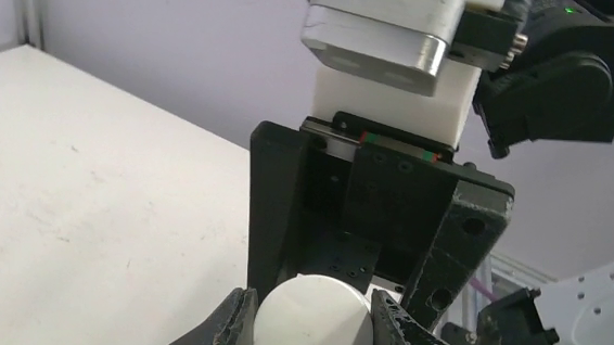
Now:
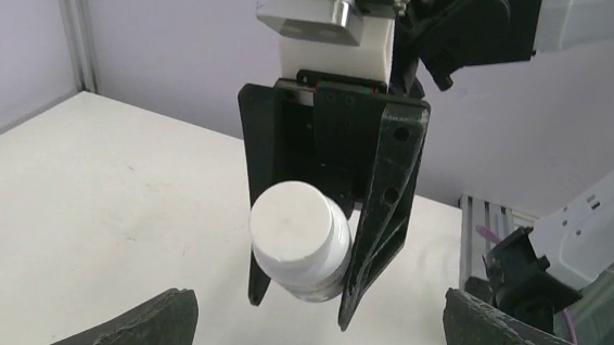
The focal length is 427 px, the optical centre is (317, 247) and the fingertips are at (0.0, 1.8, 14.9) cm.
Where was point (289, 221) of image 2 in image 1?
[311, 336]
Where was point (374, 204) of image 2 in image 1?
[417, 305]
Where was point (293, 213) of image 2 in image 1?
[319, 324]
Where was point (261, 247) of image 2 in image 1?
out of view
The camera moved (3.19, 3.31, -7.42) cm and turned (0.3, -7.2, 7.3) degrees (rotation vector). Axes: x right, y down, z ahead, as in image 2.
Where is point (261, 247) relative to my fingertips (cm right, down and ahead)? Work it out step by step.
In image 1: out of view, so can't triangulate
Depth ≈ 19.8 cm
Right of the camera = (x − centre x) × depth / focal length = (261 − 317) × 19.8 / 427 = -2.6 cm
Down from the camera = (y − centre y) × depth / focal length = (247 − 247) × 19.8 / 427 = 0.0 cm
Offset = (right, down, depth) − fingertips = (-2.6, 0.0, 19.8) − (0.0, 1.8, 14.9) = (-2.6, -1.8, 4.9) cm
If I closed now, would that point be between the fingertips? no
